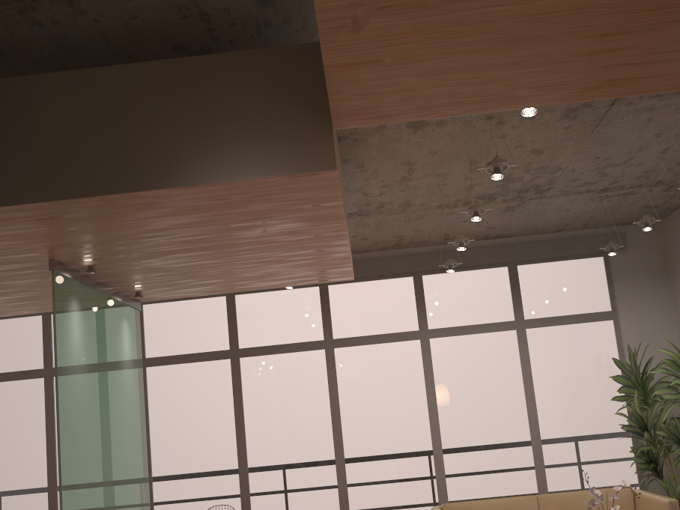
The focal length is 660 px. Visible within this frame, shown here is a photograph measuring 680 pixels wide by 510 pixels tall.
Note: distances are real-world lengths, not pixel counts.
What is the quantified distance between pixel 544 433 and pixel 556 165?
295 cm

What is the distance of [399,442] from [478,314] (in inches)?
63.1

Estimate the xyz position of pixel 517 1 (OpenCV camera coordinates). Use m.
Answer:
(0.54, -0.76, 2.09)

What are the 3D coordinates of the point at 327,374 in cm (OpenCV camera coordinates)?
(-13, 127, 692)

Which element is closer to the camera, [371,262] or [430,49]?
[430,49]

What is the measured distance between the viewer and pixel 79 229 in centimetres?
318

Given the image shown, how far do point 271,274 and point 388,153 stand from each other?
3.83 ft

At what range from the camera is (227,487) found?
6.69 meters

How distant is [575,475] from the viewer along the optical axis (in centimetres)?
653

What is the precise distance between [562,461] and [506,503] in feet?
4.92

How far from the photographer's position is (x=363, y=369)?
692 cm

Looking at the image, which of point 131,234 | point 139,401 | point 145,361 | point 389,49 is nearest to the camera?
point 389,49

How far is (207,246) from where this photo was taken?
3651mm

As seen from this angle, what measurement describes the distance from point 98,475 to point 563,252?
5.20m

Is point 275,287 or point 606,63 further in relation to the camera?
point 275,287

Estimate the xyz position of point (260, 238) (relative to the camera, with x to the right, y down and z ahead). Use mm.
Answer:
(-427, -86, 3611)

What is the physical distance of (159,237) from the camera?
341 centimetres

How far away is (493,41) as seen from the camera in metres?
2.29

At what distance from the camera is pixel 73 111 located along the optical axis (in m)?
2.90

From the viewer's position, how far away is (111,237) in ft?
11.0

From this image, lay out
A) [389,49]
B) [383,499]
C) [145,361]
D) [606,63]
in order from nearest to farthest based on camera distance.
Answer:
[389,49] < [606,63] < [383,499] < [145,361]

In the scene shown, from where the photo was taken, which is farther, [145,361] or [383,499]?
[145,361]

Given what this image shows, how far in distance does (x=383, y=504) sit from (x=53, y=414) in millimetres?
3641
